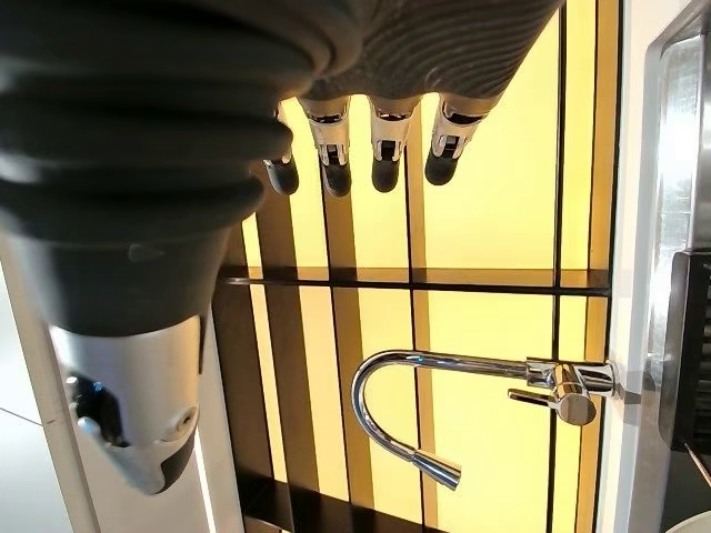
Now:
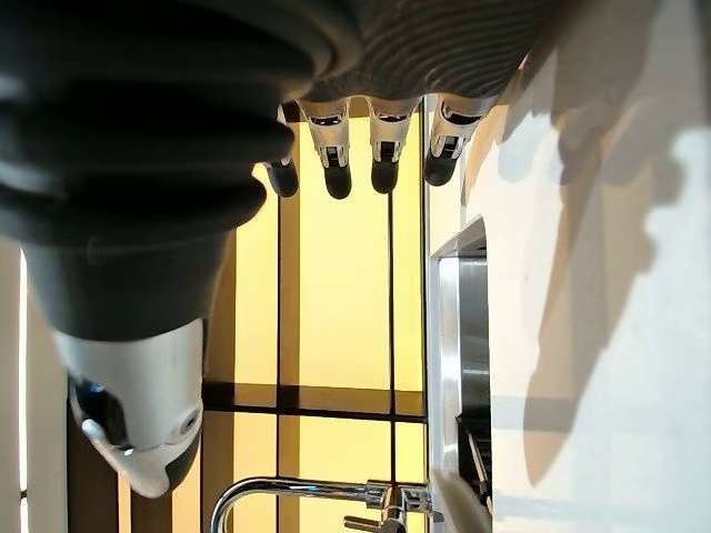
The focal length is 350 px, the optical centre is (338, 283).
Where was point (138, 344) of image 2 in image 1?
on the gripper
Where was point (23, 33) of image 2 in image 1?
on the gripper
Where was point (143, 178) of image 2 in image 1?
on the gripper
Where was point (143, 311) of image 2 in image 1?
on the gripper
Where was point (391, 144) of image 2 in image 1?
on the gripper
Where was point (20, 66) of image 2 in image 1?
on the gripper
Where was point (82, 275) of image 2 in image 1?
on the gripper
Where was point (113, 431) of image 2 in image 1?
on the gripper
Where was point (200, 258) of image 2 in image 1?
on the gripper
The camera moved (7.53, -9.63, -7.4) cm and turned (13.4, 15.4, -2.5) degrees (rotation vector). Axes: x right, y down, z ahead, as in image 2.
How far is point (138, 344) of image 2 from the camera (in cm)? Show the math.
In image 1: it moves with the camera, so can't triangulate
Depth ≈ 6.5 cm
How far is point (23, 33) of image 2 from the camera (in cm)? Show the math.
In image 1: it moves with the camera, so can't triangulate
Depth ≈ 4.3 cm
